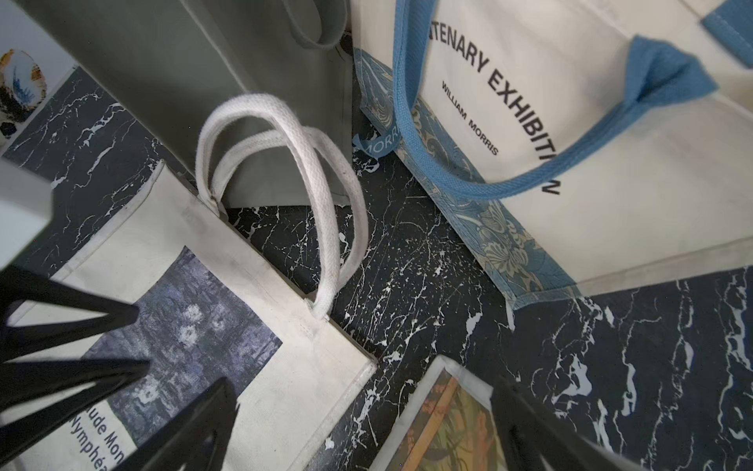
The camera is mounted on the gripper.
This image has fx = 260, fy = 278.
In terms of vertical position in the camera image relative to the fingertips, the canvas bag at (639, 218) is further up.
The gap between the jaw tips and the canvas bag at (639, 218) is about 19.2 cm.
